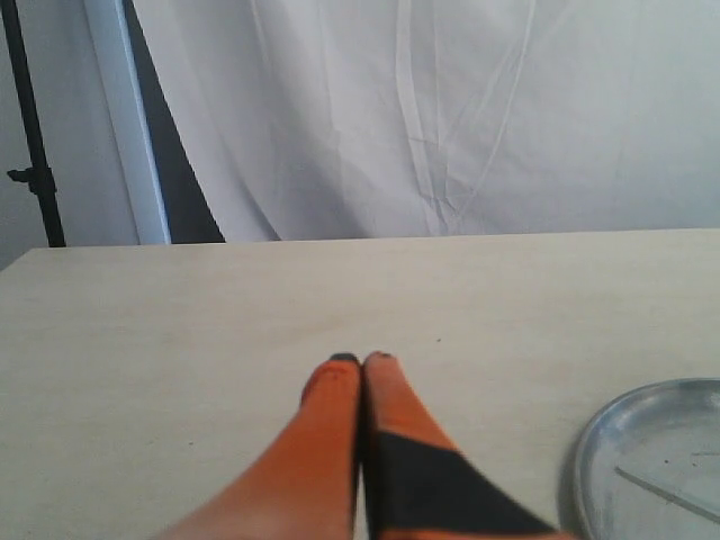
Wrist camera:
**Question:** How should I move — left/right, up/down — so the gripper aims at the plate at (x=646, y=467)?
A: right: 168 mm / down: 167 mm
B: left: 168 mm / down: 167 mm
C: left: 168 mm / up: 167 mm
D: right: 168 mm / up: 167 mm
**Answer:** A

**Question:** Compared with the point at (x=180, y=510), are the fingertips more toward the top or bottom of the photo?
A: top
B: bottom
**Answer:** A

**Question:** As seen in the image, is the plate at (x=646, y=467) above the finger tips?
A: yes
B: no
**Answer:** B

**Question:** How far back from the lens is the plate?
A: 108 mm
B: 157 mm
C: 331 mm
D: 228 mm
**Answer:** C

